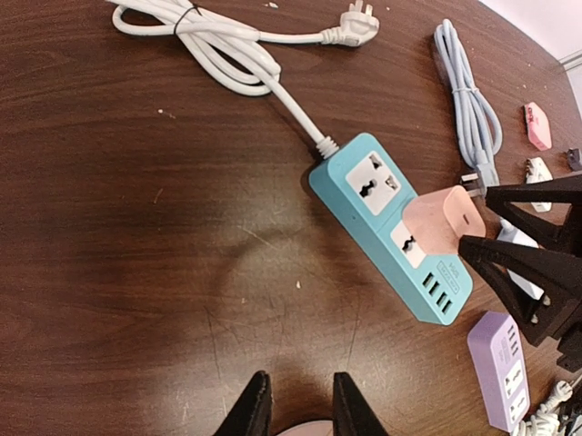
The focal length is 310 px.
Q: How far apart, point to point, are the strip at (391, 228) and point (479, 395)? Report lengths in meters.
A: 0.241 m
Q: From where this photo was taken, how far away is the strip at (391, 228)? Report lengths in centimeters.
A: 20.1 cm
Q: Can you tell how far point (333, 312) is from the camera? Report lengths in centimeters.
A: 21.4 cm
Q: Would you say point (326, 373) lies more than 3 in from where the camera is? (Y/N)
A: Y
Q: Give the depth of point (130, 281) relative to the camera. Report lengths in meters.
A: 0.170 m
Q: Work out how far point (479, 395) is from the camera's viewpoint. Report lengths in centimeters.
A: 26.5 cm
